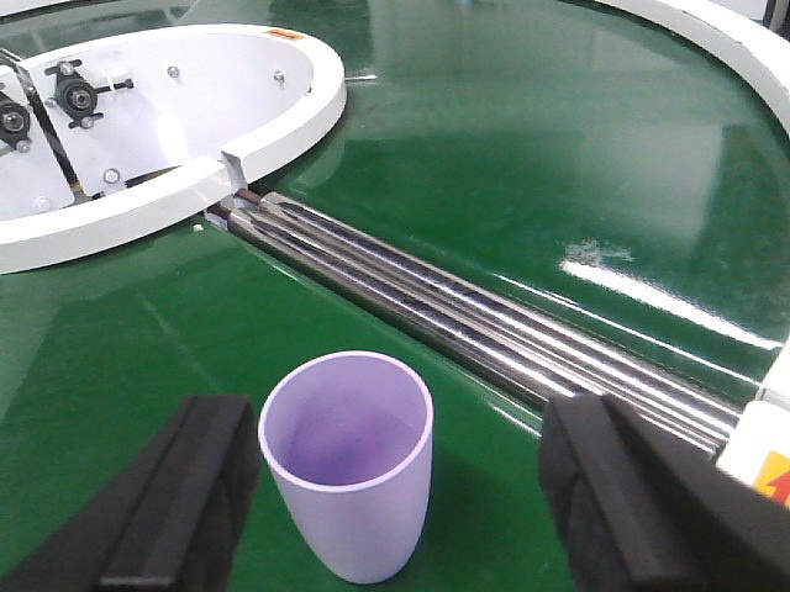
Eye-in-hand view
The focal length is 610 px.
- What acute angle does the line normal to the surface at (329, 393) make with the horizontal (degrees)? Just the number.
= 6
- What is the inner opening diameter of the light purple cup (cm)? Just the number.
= 7.3
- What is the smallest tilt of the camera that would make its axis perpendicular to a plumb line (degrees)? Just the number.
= 40
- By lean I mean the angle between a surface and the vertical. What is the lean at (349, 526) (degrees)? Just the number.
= 4
